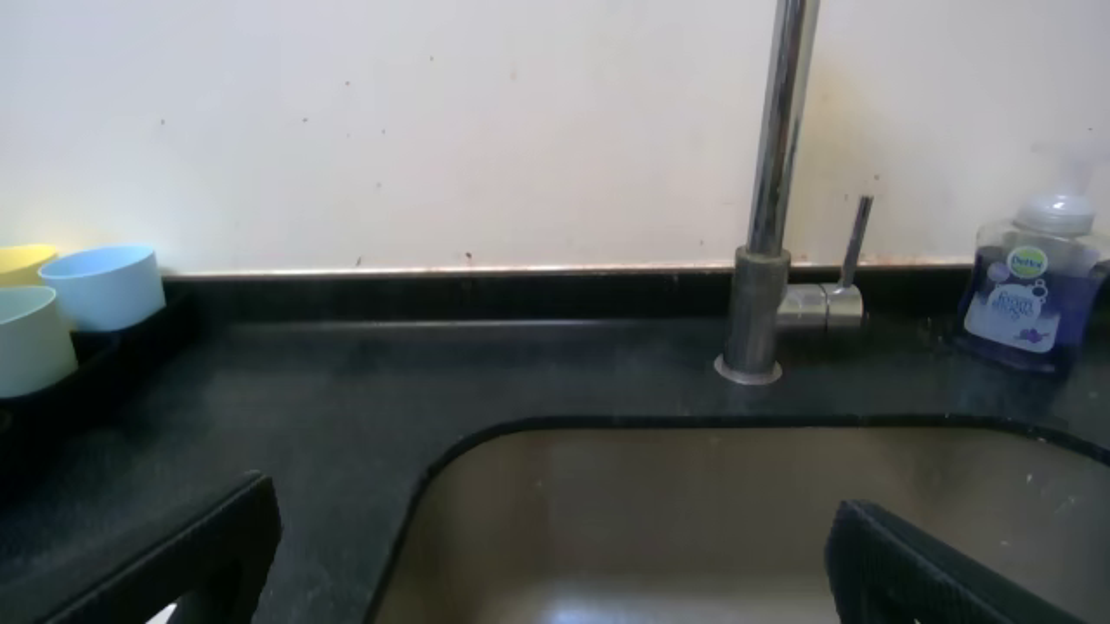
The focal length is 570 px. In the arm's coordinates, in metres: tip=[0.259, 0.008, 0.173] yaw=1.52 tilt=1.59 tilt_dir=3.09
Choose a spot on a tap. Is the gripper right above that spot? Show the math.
Tap: at (762, 260)
Where the gripper would land: below the picture
Error right in the picture ≈ 0.130 m
Error up in the picture ≈ 0.291 m
Picture right, in the arm's axes = (cos(yaw), sin(yaw)) = (cos(1.52), sin(1.52)) = (0.051, 0.999)
Picture up, in the arm's axes = (-sin(yaw), cos(yaw)) = (-0.999, 0.051)
Move = error right × picture right + error up × picture up = 0.130 × (0.051, 0.999) + 0.291 × (-0.999, 0.051) = (-0.284, 0.145) m
Target = tip + move = (0.259, 0.008) + (-0.284, 0.145) = (-0.025, 0.153) m
Distance to move = √((-0.284)² + 0.145²) = 0.319 m
Lined up (within 0.02 m)? 0.319 ≥ 0.02, so no
